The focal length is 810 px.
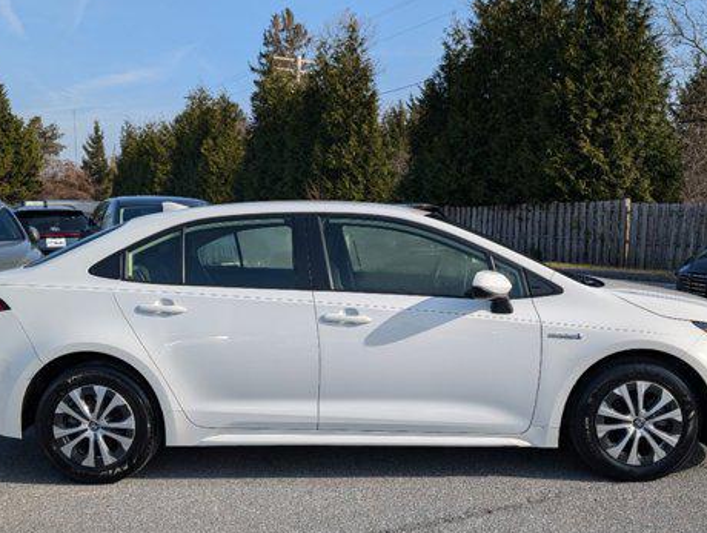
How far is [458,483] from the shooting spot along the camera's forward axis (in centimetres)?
441

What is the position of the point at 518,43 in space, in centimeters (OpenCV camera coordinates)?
(426, -573, 2098)

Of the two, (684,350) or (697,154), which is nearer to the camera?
(684,350)

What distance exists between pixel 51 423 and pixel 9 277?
2.85 feet

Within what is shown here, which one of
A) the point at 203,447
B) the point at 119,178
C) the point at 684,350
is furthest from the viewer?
the point at 119,178

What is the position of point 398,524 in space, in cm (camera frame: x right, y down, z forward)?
(22, 124, 385)

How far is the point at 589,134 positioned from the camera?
18.5m

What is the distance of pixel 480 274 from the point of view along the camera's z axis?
14.0 ft

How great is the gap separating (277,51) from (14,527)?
3120 inches

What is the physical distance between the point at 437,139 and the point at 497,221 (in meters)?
3.00

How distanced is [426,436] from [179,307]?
1.53 meters

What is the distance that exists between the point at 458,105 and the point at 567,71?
3803 millimetres

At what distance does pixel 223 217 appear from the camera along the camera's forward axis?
4.71 m

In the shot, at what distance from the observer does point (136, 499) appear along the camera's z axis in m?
4.24

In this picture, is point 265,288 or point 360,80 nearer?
point 265,288

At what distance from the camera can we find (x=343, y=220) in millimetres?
4643

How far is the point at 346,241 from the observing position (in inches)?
181

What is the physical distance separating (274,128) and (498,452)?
29.0 metres

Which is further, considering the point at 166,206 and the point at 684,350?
the point at 166,206

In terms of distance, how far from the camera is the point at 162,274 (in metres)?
4.57

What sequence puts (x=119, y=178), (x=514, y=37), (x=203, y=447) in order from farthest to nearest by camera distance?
(x=119, y=178), (x=514, y=37), (x=203, y=447)

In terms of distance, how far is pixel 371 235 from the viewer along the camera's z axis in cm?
461

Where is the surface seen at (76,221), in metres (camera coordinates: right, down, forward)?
(-5.56, -0.89, 16.34)
